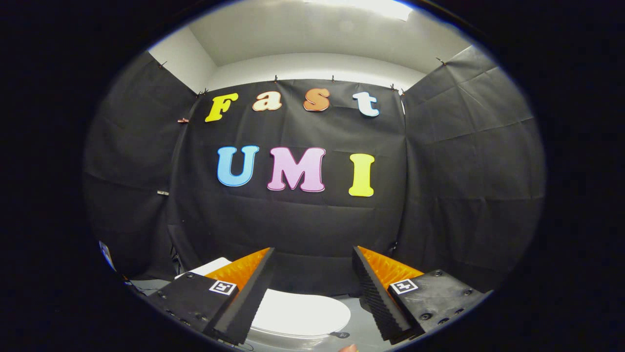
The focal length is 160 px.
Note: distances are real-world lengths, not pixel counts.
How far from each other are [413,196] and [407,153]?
1.217ft

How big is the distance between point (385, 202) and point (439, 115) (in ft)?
2.665

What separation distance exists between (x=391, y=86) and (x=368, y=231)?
4.932 feet

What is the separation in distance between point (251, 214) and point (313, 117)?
0.886m

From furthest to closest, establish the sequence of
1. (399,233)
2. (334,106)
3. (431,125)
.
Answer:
1. (334,106)
2. (399,233)
3. (431,125)

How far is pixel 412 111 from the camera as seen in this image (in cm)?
99.5

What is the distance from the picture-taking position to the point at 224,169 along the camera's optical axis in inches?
39.06

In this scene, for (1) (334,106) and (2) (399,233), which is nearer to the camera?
(2) (399,233)

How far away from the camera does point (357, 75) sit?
116.1cm

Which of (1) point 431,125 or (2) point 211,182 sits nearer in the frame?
(1) point 431,125

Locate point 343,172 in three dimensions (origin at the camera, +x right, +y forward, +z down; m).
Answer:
(0.167, 1.003, -0.046)

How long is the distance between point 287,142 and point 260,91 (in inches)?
25.64

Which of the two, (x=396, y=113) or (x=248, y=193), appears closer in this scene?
(x=248, y=193)

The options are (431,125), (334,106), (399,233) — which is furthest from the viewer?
(334,106)

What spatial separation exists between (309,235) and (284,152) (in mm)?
643

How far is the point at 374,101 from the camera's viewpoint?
3.599ft

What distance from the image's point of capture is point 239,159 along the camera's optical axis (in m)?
1.006

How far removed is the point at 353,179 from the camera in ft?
3.274

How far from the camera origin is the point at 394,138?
1056mm

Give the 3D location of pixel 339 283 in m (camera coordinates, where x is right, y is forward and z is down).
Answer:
(0.168, 0.909, 0.895)

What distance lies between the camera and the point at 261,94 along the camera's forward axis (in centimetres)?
108.3

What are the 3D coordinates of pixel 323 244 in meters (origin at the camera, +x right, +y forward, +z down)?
(0.045, 0.942, 0.489)

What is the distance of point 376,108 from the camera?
42.84 inches
